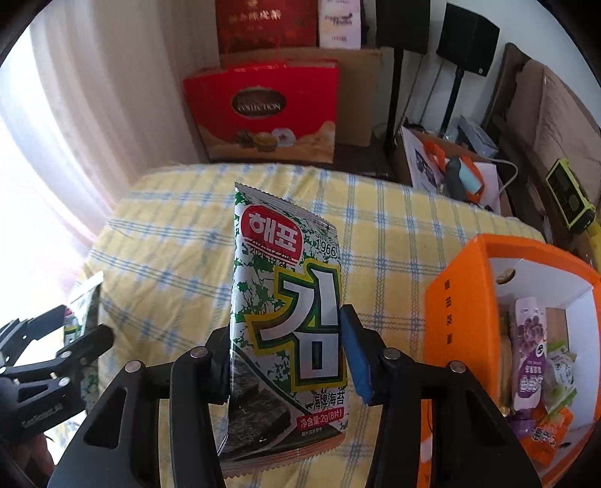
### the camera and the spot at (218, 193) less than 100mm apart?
no

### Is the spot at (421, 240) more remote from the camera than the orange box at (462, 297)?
yes

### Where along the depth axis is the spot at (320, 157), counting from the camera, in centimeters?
50.6cm

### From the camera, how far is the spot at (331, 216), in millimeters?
200mm

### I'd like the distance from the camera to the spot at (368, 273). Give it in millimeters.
170mm

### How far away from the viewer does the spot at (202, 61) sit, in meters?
0.375m

